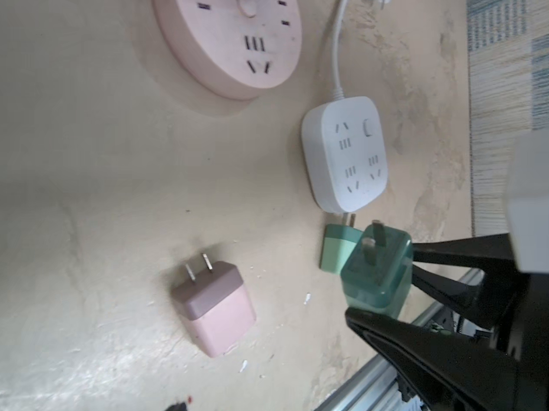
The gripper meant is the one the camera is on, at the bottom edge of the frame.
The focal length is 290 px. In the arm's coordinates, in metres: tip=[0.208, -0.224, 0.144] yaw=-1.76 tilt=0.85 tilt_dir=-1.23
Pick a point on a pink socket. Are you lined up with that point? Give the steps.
Pink socket: at (225, 34)
Spot straight below the gripper: (161, 295)
Gap right in the picture ~ 0.036 m
Gap up in the picture ~ 0.154 m
Picture right, in the arm's axes = (cos(yaw), sin(yaw)) = (cos(-1.76), sin(-1.76)) = (-0.188, -0.982)
Picture up, in the arm's axes = (-sin(yaw), cos(yaw)) = (0.982, -0.188)
Move = gap right * picture right + gap up * picture up = 0.036 * (-0.188, -0.982) + 0.154 * (0.982, -0.188) = (0.144, -0.064) m
Target = tip + move = (0.208, -0.224) + (0.144, -0.064) = (0.352, -0.288) m
Distance to move = sqrt(0.144**2 + (-0.064)**2) = 0.158 m
Lined up (within 0.02 m)? 0.158 >= 0.02, so no
